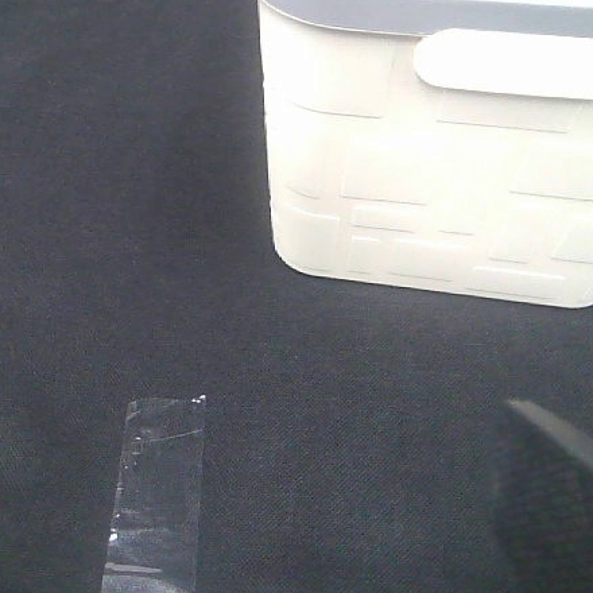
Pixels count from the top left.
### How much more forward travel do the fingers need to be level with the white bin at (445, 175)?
22.4 cm

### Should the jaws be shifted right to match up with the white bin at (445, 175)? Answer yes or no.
yes

